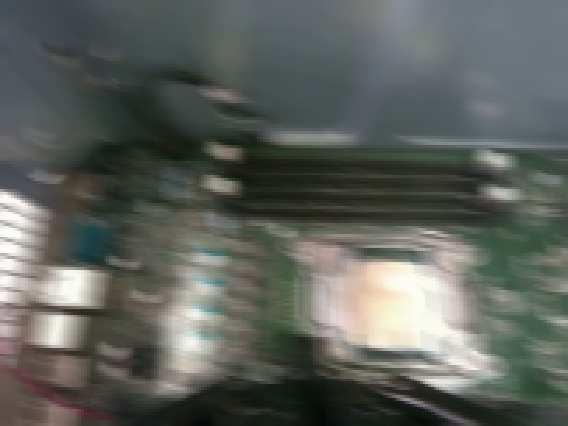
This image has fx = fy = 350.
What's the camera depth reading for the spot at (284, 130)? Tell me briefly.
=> 20.5 centimeters from the camera.
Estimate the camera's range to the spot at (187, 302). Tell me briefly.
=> Looks like 18.1 centimeters.
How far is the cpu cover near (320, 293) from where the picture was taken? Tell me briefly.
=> Roughly 17.8 centimeters.
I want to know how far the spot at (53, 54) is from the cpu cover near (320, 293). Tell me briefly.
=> About 14.9 centimeters apart.
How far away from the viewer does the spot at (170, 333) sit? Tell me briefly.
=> Somewhere near 17.6 centimeters.
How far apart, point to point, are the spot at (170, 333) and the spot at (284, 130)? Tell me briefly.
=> Close to 12.6 centimeters.
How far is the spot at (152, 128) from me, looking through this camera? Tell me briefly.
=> 18.4 centimeters or so.
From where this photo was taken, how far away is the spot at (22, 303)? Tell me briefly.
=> Estimated at 14.6 centimeters.
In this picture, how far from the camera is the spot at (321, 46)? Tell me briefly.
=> 14.4 centimeters, roughly.
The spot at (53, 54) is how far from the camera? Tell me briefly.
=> Around 12.2 centimeters.
